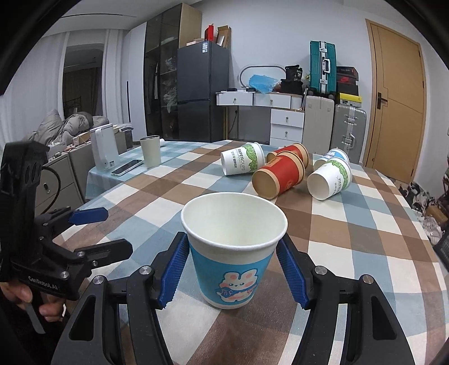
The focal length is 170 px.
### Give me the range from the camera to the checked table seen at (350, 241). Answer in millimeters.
210 mm, roughly.

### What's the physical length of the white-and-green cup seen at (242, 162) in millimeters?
It's about 99 mm long.

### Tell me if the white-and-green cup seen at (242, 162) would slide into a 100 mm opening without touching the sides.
yes

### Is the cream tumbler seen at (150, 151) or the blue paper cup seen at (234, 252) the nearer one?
The closer one is the blue paper cup.

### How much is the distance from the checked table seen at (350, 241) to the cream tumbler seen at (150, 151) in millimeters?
Around 791 mm, point to point.

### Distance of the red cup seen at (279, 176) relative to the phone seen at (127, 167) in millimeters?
Straight line: 835 mm.

